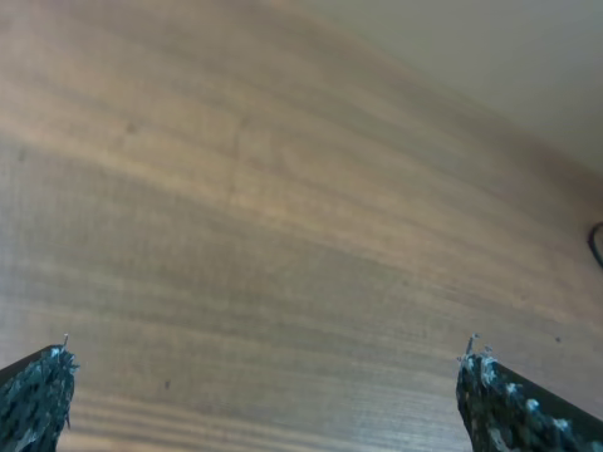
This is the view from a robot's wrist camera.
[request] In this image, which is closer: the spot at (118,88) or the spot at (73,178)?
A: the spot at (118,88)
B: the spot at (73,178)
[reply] B
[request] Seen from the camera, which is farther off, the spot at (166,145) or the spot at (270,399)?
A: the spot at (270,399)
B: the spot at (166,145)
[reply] B
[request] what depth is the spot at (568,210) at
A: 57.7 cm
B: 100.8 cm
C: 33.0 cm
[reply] A
